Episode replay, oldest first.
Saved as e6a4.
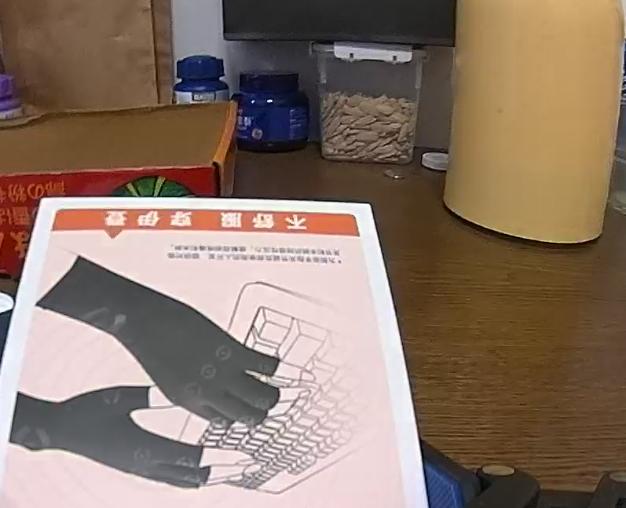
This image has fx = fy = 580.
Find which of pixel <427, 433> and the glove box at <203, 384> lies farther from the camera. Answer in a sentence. Of pixel <427, 433> and the glove box at <203, 384>, the one with the larger depth is pixel <427, 433>.
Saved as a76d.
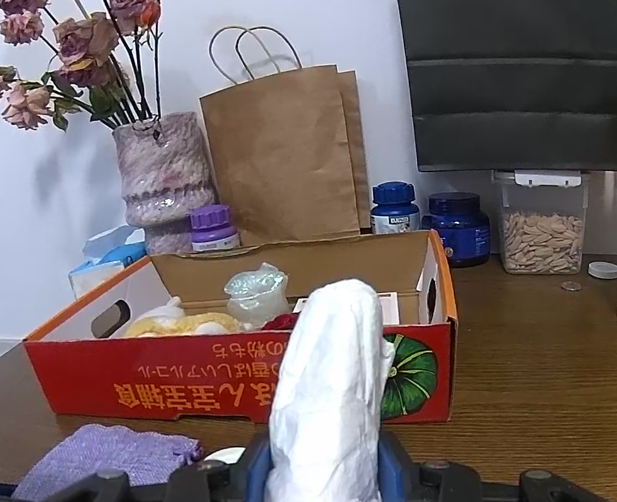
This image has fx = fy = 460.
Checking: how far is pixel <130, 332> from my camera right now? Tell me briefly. Pixel <130, 332> lies at roughly 13.6 in from the camera.
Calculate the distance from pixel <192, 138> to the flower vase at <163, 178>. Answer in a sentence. As the crow flies, pixel <192, 138> to the flower vase at <163, 178> is 2.8 in.
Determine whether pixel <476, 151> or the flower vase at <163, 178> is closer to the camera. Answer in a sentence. Of pixel <476, 151> and the flower vase at <163, 178>, nearest the camera position is pixel <476, 151>.
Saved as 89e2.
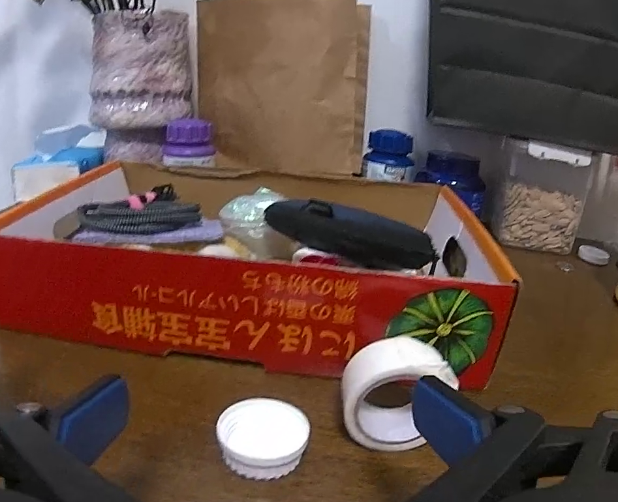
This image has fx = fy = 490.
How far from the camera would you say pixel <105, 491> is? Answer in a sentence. From where the picture was taken, pixel <105, 491> is about 2.3 in away.
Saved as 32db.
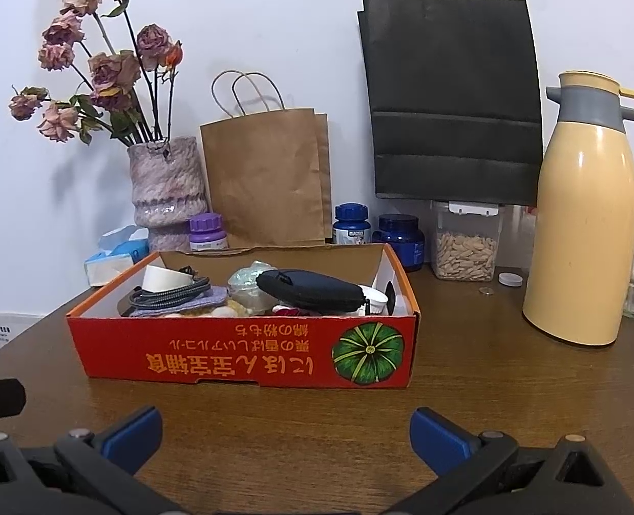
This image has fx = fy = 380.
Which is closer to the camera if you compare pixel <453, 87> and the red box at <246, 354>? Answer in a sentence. Between the red box at <246, 354> and pixel <453, 87>, the nearer to the camera turns out to be the red box at <246, 354>.
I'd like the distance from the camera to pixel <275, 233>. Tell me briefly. The depth at pixel <275, 233> is 24.2 in.
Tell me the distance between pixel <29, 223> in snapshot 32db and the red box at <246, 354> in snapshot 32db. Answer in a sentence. The distance of pixel <29, 223> in snapshot 32db from the red box at <246, 354> in snapshot 32db is about 34.2 in.
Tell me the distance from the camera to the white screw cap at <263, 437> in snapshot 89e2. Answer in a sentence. Looking through the camera, the white screw cap at <263, 437> in snapshot 89e2 is about 7.9 in away.
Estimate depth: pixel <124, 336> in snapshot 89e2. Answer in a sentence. Looking through the camera, pixel <124, 336> in snapshot 89e2 is about 10.6 in away.
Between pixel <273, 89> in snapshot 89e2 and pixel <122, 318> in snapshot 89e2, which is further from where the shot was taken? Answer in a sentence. Comparing how far pixel <122, 318> in snapshot 89e2 and pixel <273, 89> in snapshot 89e2 are from the camera, the farther is pixel <273, 89> in snapshot 89e2.
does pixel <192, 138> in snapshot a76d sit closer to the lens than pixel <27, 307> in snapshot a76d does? yes
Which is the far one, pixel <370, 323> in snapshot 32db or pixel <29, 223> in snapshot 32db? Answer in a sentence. Between pixel <29, 223> in snapshot 32db and pixel <370, 323> in snapshot 32db, the one that lies farther from the camera is pixel <29, 223> in snapshot 32db.
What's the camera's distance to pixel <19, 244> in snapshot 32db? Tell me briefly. Pixel <19, 244> in snapshot 32db is at a depth of 32.3 in.
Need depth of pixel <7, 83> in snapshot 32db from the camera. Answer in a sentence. The camera sees pixel <7, 83> in snapshot 32db at a depth of 26.9 in.
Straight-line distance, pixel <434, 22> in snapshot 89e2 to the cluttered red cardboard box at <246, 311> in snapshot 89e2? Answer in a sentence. The vector from pixel <434, 22> in snapshot 89e2 to the cluttered red cardboard box at <246, 311> in snapshot 89e2 has a length of 14.7 in.
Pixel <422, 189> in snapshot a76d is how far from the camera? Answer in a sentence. Pixel <422, 189> in snapshot a76d appears at a camera distance of 24.3 in.
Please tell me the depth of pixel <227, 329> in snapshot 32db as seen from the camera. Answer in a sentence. Pixel <227, 329> in snapshot 32db appears at a camera distance of 11.7 in.
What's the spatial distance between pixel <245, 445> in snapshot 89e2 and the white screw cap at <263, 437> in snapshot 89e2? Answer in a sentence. Between pixel <245, 445> in snapshot 89e2 and the white screw cap at <263, 437> in snapshot 89e2, the distance is 0.4 in.
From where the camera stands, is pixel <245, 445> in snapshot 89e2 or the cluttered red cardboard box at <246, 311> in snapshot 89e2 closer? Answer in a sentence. Measured from the camera, the closer of pixel <245, 445> in snapshot 89e2 and the cluttered red cardboard box at <246, 311> in snapshot 89e2 is pixel <245, 445> in snapshot 89e2.
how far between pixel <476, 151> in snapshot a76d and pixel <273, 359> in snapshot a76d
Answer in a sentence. Pixel <476, 151> in snapshot a76d and pixel <273, 359> in snapshot a76d sit about 13.1 in from each other.
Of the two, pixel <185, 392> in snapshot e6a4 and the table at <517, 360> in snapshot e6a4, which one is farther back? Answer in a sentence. Out of pixel <185, 392> in snapshot e6a4 and the table at <517, 360> in snapshot e6a4, the one further from the camera is the table at <517, 360> in snapshot e6a4.
